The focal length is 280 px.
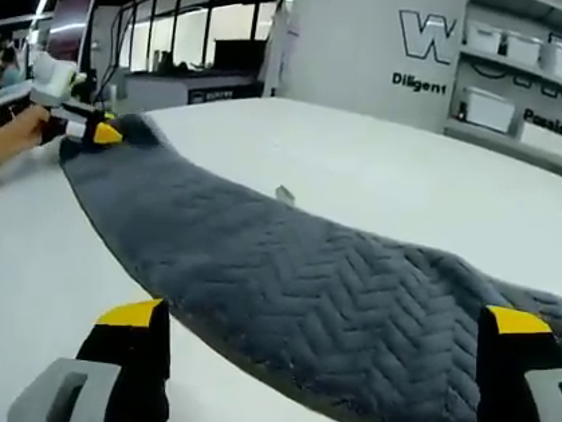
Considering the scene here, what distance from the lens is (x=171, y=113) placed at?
0.73 meters

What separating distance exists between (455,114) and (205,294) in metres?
2.56

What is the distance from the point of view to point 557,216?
33.3 centimetres

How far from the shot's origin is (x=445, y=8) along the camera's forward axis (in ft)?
5.60

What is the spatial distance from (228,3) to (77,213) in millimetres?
4535

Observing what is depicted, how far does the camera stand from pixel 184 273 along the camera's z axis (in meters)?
0.20

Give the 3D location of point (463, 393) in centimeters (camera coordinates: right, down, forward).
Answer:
(9.6, 10.8, 11.1)

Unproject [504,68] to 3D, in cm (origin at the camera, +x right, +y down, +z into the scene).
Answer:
(187.8, -117.2, 161.6)

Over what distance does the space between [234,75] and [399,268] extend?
261.2cm

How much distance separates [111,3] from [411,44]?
22.263 feet

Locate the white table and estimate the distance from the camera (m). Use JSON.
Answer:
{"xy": [436, 181], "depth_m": 0.429}

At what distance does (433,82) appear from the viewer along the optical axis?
206.4 centimetres

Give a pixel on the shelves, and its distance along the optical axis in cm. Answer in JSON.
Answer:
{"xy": [543, 73], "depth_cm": 109.4}

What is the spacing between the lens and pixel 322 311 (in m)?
0.17

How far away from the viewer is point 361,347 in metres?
0.15

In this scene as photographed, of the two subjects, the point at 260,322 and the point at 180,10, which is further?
the point at 180,10

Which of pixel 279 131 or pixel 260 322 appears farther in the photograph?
pixel 279 131

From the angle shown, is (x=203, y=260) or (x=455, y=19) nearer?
(x=203, y=260)

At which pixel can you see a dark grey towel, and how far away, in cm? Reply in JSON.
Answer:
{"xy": [274, 261], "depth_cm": 21.6}

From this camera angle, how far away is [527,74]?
1500 millimetres
